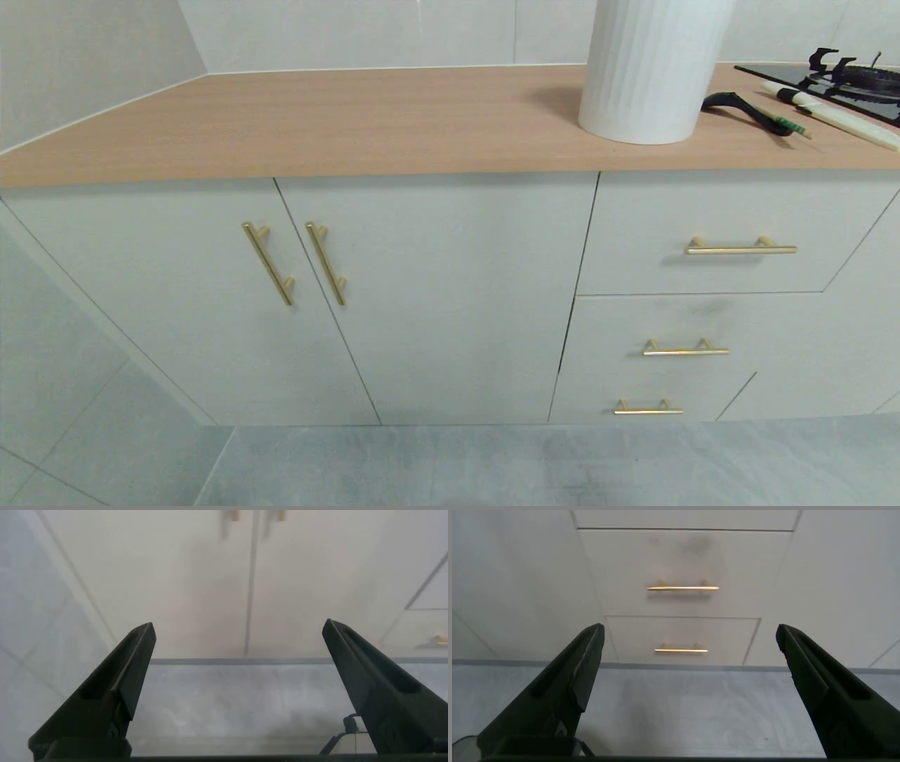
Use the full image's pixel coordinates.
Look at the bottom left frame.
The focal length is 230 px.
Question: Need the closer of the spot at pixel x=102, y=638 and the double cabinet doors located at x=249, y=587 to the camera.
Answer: The double cabinet doors located at x=249, y=587.

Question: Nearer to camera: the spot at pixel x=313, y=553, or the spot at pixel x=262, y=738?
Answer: The spot at pixel x=313, y=553.

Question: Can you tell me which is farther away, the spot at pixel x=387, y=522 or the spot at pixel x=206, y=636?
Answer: The spot at pixel x=206, y=636.

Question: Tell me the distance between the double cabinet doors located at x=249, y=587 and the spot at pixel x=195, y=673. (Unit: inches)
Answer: 16 inches.

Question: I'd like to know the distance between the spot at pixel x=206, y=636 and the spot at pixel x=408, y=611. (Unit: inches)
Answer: 21 inches.

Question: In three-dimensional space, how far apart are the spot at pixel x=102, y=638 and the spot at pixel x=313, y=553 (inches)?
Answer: 23 inches.

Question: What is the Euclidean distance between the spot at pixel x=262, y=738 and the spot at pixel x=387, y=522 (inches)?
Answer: 24 inches.

